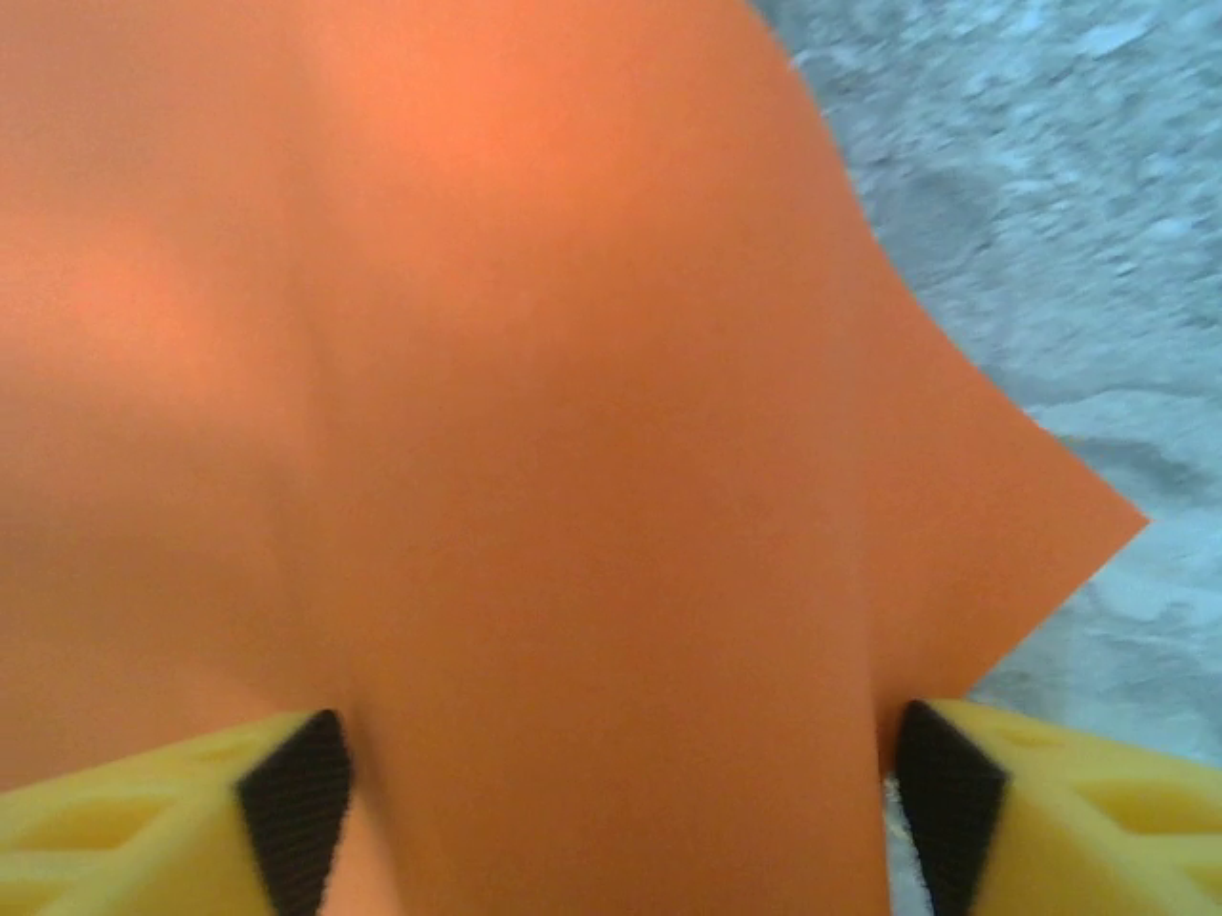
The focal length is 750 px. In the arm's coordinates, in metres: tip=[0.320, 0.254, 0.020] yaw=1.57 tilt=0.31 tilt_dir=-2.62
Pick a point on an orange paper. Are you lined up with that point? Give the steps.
Orange paper: pixel (482, 392)
Spot straight below the gripper: (627, 721)
Gap right in the image ≈ -0.016 m
Gap up in the image ≈ 0.043 m
Image right, in the arm's axes = (cos(yaw), sin(yaw)) = (cos(1.57), sin(1.57)) = (0.001, 1.000)
Image up, in the arm's axes = (-sin(yaw), cos(yaw)) = (-1.000, 0.001)
Move = gap right · image right + gap up · image up = -0.016 · (0.001, 1.000) + 0.043 · (-1.000, 0.001) = (-0.043, -0.016) m
Target = tip + move = (0.320, 0.254) + (-0.043, -0.016) = (0.277, 0.238) m
Distance to move = √((-0.043)² + (-0.016)²) = 0.046 m
Lined up (within 0.02 m)? 0.046 ≥ 0.02, so no
